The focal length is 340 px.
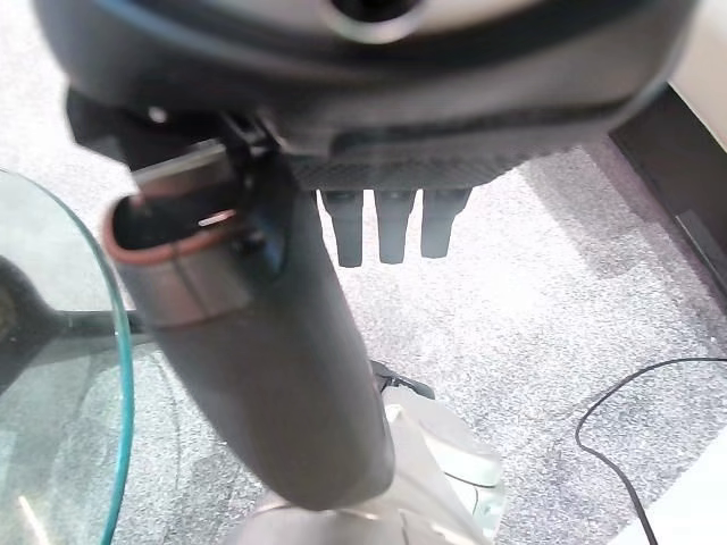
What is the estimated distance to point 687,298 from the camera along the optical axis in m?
0.567

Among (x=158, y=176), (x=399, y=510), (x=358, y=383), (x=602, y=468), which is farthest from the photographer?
(x=602, y=468)

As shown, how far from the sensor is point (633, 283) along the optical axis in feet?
1.888

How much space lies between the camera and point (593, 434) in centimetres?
54.0

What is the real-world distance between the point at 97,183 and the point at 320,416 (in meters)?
0.809

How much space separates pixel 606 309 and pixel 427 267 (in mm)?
304

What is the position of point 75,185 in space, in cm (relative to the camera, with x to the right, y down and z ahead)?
(-56.2, -19.5, 66.4)

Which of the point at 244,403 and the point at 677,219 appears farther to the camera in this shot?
the point at 677,219

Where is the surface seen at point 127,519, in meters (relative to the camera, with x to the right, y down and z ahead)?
(-0.385, 0.385, 0.555)

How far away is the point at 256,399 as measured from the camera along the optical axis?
0.217 feet

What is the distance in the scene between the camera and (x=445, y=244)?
0.134 m

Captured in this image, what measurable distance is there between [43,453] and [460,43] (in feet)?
2.785

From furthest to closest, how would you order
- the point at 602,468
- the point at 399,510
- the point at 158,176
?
the point at 602,468 > the point at 399,510 > the point at 158,176

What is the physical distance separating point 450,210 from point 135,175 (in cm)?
9.1

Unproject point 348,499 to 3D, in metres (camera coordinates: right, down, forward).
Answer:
(-0.004, 0.061, 0.097)

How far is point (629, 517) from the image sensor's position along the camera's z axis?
51.8 centimetres

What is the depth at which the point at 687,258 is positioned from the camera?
577 millimetres

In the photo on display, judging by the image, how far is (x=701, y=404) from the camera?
538mm

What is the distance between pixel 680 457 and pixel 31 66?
1.450 metres

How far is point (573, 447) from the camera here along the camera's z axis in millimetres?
539

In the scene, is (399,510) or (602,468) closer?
(399,510)

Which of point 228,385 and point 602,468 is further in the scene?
point 602,468

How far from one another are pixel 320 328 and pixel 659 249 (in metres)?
0.736
